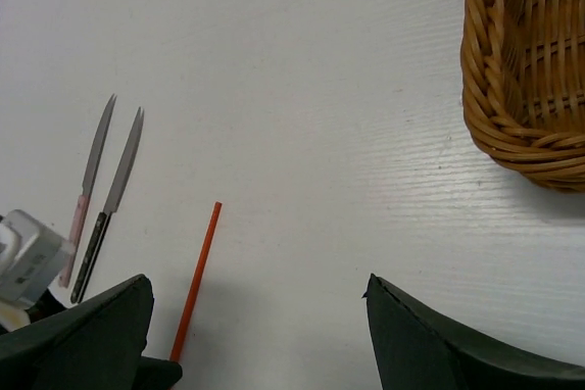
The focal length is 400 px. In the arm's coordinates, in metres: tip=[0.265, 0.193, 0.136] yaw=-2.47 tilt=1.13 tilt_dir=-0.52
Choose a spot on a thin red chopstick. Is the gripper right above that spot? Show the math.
Thin red chopstick: at (186, 318)
Spot straight below the gripper: (389, 287)
Error right in the image ≈ -0.184 m
Error up in the image ≈ -0.027 m
Image right, in the arm's axes = (cos(yaw), sin(yaw)) = (cos(-2.47), sin(-2.47)) = (-0.783, -0.622)
Image up, in the arm's axes = (-sin(yaw), cos(yaw)) = (0.622, -0.783)
Move = error right * image right + error up * image up = -0.184 * (-0.783, -0.622) + (-0.027) * (0.622, -0.783) = (0.127, 0.136) m
Goal = tip + move = (0.265, 0.193) + (0.127, 0.136) = (0.392, 0.329) m
Distance to move = sqrt(0.127^2 + 0.136^2) = 0.186 m
Lined up (within 0.02 m)? 0.186 >= 0.02, so no
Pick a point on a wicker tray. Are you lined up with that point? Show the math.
Wicker tray: at (531, 115)
Spot straight below the gripper: (389, 287)
Error right in the image ≈ 0.081 m
Error up in the image ≈ 0.085 m
Image right, in the arm's axes = (cos(yaw), sin(yaw)) = (cos(-2.47), sin(-2.47)) = (-0.783, -0.622)
Image up, in the arm's axes = (-sin(yaw), cos(yaw)) = (0.622, -0.783)
Move = error right * image right + error up * image up = 0.081 * (-0.783, -0.622) + 0.085 * (0.622, -0.783) = (-0.011, -0.117) m
Goal = tip + move = (0.265, 0.193) + (-0.011, -0.117) = (0.254, 0.076) m
Distance to move = sqrt((-0.011)^2 + (-0.117)^2) = 0.118 m
Lined up (within 0.02 m)? 0.118 >= 0.02, so no
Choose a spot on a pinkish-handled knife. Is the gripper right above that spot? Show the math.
Pinkish-handled knife: at (102, 131)
Spot straight below the gripper: (389, 287)
Error right in the image ≈ -0.324 m
Error up in the image ≈ 0.174 m
Image right, in the arm's axes = (cos(yaw), sin(yaw)) = (cos(-2.47), sin(-2.47)) = (-0.783, -0.622)
Image up, in the arm's axes = (-sin(yaw), cos(yaw)) = (0.622, -0.783)
Move = error right * image right + error up * image up = -0.324 * (-0.783, -0.622) + 0.174 * (0.622, -0.783) = (0.362, 0.065) m
Goal = tip + move = (0.265, 0.193) + (0.362, 0.065) = (0.627, 0.258) m
Distance to move = sqrt(0.362^2 + 0.065^2) = 0.368 m
Lined up (within 0.02 m)? 0.368 >= 0.02, so no
